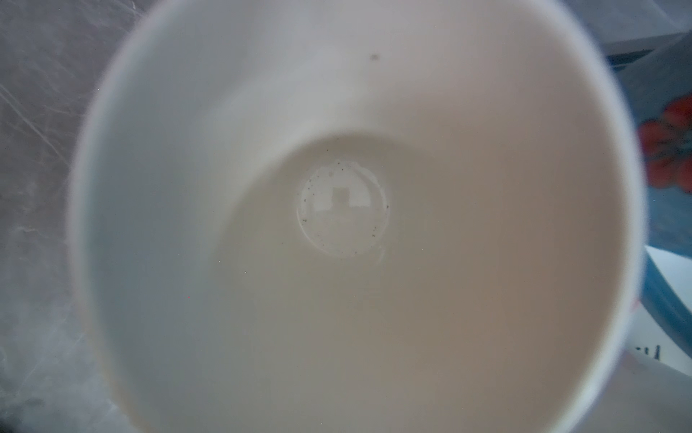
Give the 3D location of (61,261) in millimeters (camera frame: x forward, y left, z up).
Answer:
(154, 175, -29)

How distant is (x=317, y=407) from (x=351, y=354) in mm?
25

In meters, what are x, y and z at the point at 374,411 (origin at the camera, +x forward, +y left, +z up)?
(0.070, -0.011, -0.054)

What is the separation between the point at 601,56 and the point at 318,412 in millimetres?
215

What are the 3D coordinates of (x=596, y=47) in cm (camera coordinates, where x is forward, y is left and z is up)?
(13.7, -14.7, 8.7)

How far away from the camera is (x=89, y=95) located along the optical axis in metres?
0.14

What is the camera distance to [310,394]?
0.226ft

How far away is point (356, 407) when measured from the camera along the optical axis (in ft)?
0.20

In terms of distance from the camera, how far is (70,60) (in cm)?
14.4

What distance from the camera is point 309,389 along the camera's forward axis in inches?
2.80

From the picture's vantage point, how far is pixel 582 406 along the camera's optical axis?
0.05 metres

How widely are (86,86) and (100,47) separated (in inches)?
0.91

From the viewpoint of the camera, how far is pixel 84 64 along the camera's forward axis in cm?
14.4

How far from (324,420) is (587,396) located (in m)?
0.06

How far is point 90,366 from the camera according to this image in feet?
0.52

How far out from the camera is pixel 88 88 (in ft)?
0.47
